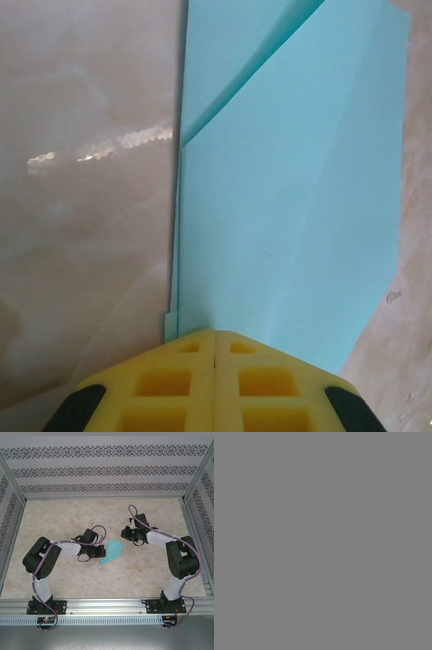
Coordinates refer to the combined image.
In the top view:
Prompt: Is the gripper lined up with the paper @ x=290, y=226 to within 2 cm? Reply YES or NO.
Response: NO

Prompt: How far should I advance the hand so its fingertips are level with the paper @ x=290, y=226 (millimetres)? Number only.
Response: 26

